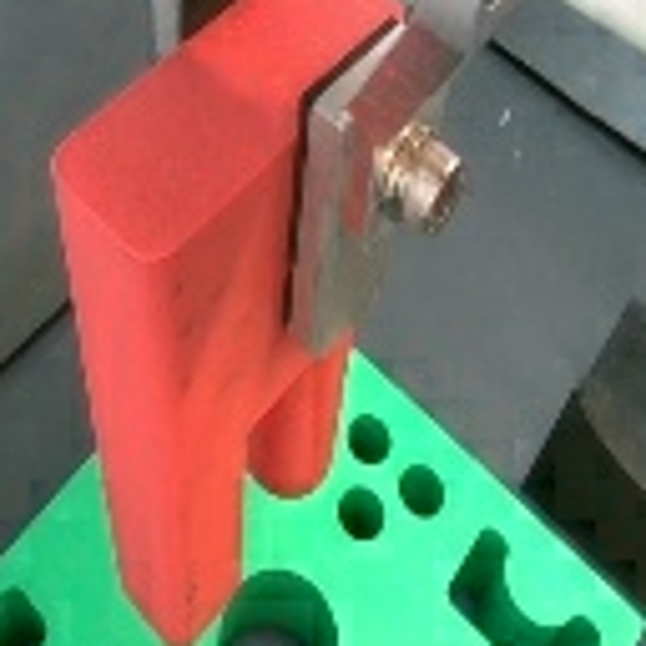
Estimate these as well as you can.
Depth-wise, the spot at pixel (x=2, y=93) exceeds the spot at pixel (x=370, y=42) by 29.1 centimetres.
The depth of the spot at pixel (x=406, y=587) exceeds that of the spot at pixel (x=290, y=481) by 15.4 centimetres.
The spot at pixel (x=360, y=229) has a depth from the camera of 13.0 centimetres.
From the spot at pixel (x=406, y=587) to the spot at pixel (x=461, y=345) it is 16.2 centimetres.
The spot at pixel (x=461, y=345) lies at roughly 49.6 centimetres from the camera.
The direct distance between the spot at pixel (x=370, y=42) and the spot at pixel (x=2, y=93) works out to 35.1 centimetres.
